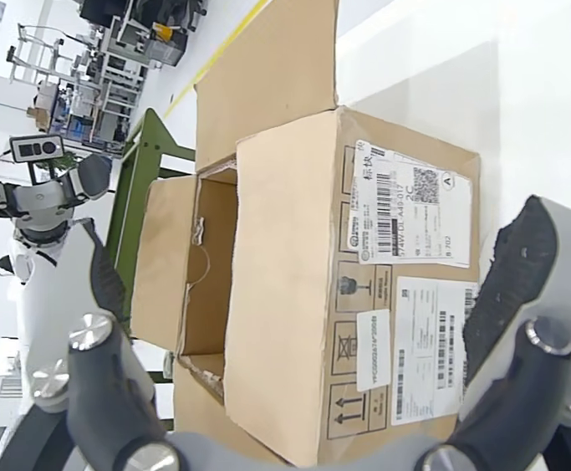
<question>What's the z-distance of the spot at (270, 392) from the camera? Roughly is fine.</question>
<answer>29 cm</answer>
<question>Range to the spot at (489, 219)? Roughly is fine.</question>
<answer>33 cm</answer>
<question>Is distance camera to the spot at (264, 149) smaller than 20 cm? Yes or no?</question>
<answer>no</answer>
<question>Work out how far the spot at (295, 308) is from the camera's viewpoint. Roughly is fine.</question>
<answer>27 cm</answer>
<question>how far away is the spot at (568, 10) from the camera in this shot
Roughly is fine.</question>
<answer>27 cm</answer>
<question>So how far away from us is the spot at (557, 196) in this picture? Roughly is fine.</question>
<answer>28 cm</answer>
